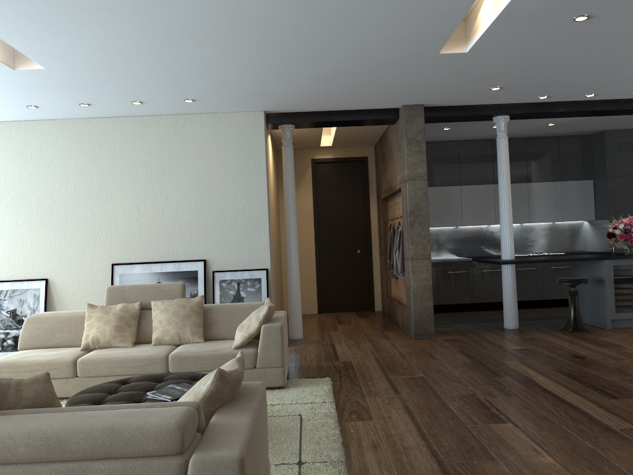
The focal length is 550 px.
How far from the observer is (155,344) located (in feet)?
16.7

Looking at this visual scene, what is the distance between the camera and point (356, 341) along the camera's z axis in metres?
7.00

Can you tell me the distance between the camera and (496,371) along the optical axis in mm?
5146

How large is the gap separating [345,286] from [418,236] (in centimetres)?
322

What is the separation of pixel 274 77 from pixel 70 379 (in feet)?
11.3

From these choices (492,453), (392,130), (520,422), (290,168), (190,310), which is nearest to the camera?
(492,453)

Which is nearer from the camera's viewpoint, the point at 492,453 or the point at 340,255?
the point at 492,453

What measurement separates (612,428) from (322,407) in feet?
6.49

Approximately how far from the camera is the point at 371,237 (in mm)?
9927

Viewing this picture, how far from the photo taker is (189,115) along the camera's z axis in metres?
6.97

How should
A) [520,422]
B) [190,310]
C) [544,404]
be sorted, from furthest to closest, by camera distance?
[190,310] → [544,404] → [520,422]

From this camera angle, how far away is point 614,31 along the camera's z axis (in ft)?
15.6

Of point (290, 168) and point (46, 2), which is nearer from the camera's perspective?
point (46, 2)

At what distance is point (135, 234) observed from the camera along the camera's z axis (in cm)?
694

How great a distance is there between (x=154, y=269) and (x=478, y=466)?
493 cm

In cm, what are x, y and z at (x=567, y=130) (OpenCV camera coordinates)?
(425, -181, 927)

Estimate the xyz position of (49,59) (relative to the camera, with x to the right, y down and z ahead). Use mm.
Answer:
(-2353, -1564, 4824)

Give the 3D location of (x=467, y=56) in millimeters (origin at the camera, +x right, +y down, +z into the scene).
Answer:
(1441, -1731, 5248)

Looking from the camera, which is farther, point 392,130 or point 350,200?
point 350,200

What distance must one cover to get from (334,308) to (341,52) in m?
5.82

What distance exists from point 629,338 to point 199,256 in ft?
17.2

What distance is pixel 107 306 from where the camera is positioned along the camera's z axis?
17.5ft

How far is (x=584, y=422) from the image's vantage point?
3.67 meters
